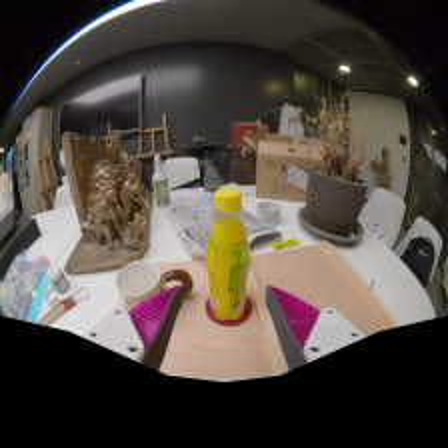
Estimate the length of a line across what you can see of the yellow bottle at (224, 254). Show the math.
Physical size ≈ 5.3 cm
Opposite edges: (207, 254), (249, 254)
Apparent size = 249 - 207 = 42 px
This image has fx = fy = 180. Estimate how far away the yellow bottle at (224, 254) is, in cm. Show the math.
Distance from the camera = focal length × physical size / apparent size = 180 × 5.3 / 42 = 22.7 cm
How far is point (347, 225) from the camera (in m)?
0.465
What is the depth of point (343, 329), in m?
0.070
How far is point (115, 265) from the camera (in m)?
0.376
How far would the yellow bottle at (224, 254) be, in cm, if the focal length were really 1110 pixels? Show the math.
Distance from the camera = focal length × physical size / apparent size = 1110 × 5.3 / 42 = 140.1 cm
